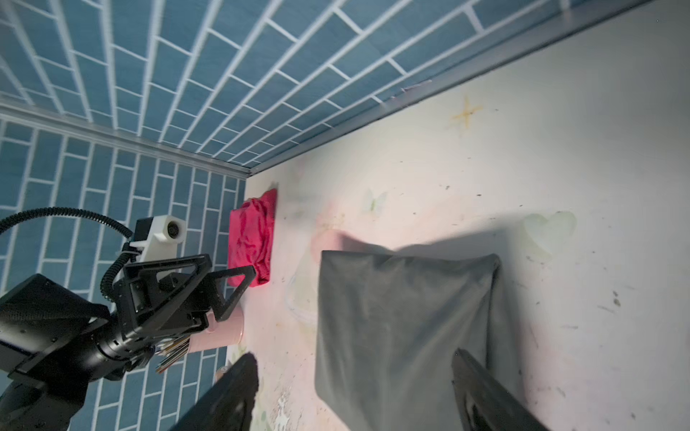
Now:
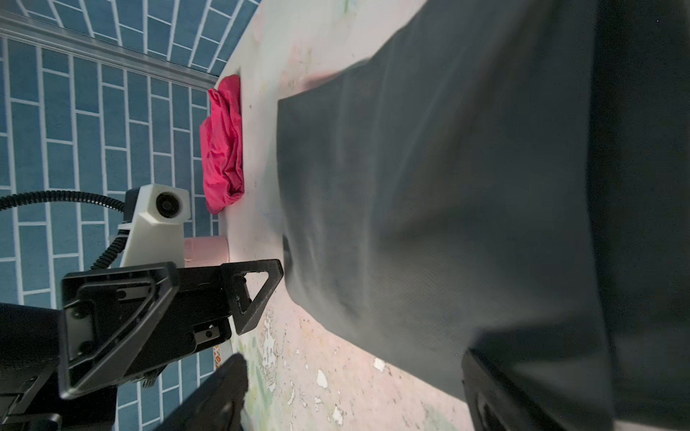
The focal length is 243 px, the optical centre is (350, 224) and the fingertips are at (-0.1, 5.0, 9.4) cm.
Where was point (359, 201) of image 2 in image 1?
[379, 349]
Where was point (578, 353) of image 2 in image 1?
out of view
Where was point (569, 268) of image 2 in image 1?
out of view
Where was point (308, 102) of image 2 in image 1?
[343, 262]
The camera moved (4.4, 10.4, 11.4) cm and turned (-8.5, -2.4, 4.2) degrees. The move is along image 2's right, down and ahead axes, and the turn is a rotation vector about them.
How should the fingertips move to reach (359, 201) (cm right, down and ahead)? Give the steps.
In image 1: (379, 349)
Lens distortion: small, but non-square pixels can throw off triangulation
Estimated depth ~ 15.1 cm
Right of the camera = (x - centre x) * depth / focal length = (359 - 350) * 15.1 / 243 = 0.6 cm
Down from the camera = (y - centre y) * depth / focal length = (201 - 224) * 15.1 / 243 = -1.4 cm
From the fingertips = (right, down, depth) - fingertips = (0.6, -1.4, 15.1) - (-0.1, 5.0, 9.4) = (0.7, -6.4, 5.7) cm
If I closed now, would that point be between the fingertips? no
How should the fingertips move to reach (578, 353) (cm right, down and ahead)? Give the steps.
In image 1: out of view, so can't triangulate
Estimated depth ~ 8.1 cm
Right of the camera ~ 7.6 cm
Down from the camera ~ 4.0 cm
From the fingertips = (right, down, depth) - fingertips = (7.6, 4.0, 8.1) - (-0.1, 5.0, 9.4) = (7.7, -1.0, -1.3) cm
If I closed now, would that point be between the fingertips? no
